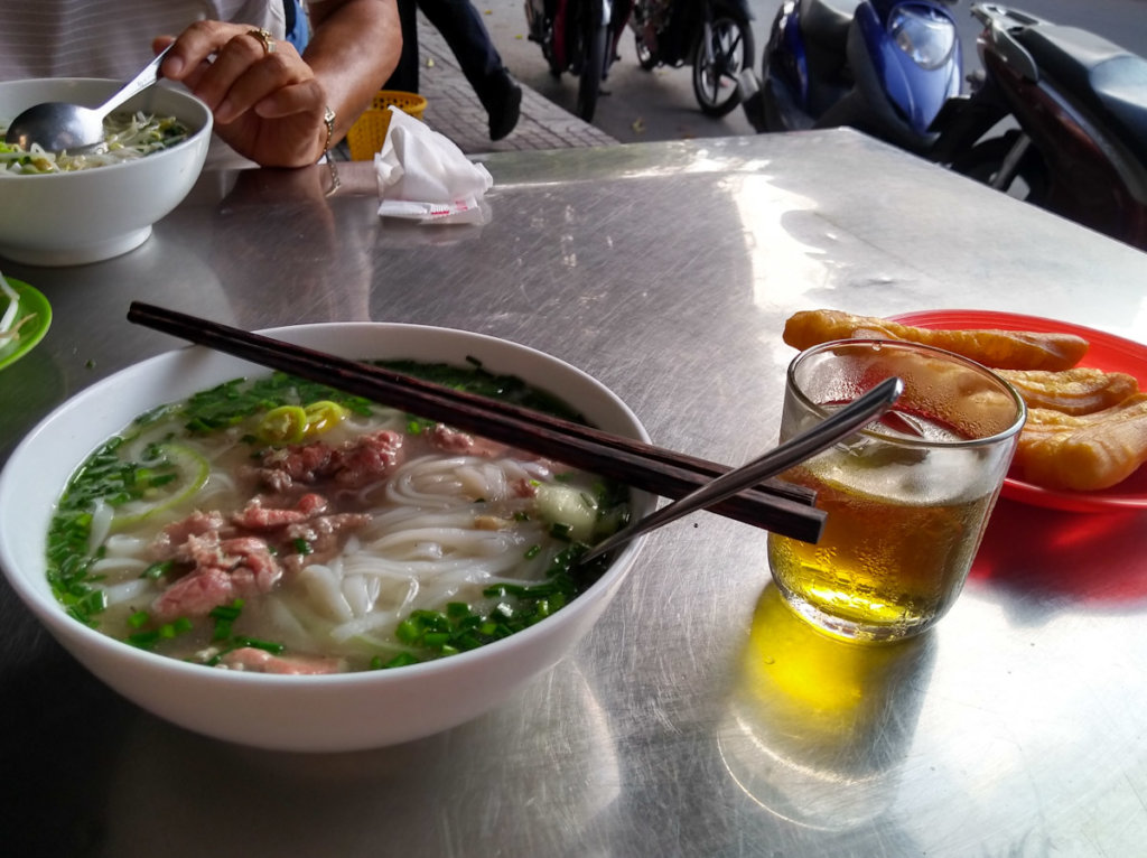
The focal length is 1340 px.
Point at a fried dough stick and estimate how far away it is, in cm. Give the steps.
Location: (948, 339)
Edges: (784, 324), (1083, 353)
Size in pixels = sqrt((1083 - 784)^2 + (353 - 324)^2) = 300 px
True size ≈ 12.0 cm
Distance from the camera = focal length * true size / size in pixels = 1340 * 12.0 / 300 = 53.6 cm
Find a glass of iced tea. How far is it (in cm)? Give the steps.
Location: (895, 486)
Edges: (854, 637), (929, 346)
Size in pixels = sqrt((929 - 854)^2 + (637 - 346)^2) = 301 px
True size ≈ 9.5 cm
Distance from the camera = focal length * true size / size in pixels = 1340 * 9.5 / 301 = 42.3 cm
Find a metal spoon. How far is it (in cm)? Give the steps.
Location: (765, 463)
Edges: (577, 561), (903, 389)
Size in pixels = sqrt((903 - 577)^2 + (561 - 389)^2) = 369 px
True size ≈ 10.1 cm
Distance from the camera = focal length * true size / size in pixels = 1340 * 10.1 / 369 = 36.7 cm
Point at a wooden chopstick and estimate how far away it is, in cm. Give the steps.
Location: (500, 422)
Edges: (133, 307), (821, 520)
Size in pixels = sqrt((821 - 133)^2 + (520 - 307)^2) = 720 px
True size ≈ 22.6 cm
Distance from the camera = focal length * true size / size in pixels = 1340 * 22.6 / 720 = 42.1 cm
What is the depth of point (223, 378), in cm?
49.2
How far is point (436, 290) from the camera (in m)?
0.68
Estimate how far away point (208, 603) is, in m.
0.40
